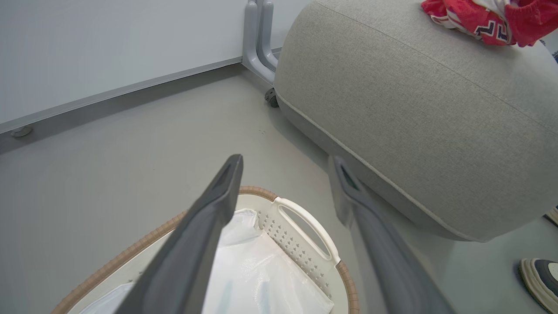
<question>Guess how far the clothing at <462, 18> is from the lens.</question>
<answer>31.0 cm.</answer>
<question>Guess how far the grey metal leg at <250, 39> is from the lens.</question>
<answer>65.0 cm.</answer>
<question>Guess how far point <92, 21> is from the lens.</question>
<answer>37.1 cm.</answer>
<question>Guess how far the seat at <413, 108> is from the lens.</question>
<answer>32.9 cm.</answer>
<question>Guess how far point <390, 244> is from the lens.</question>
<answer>6.3 cm.</answer>
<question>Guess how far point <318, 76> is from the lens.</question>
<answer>41.7 cm.</answer>
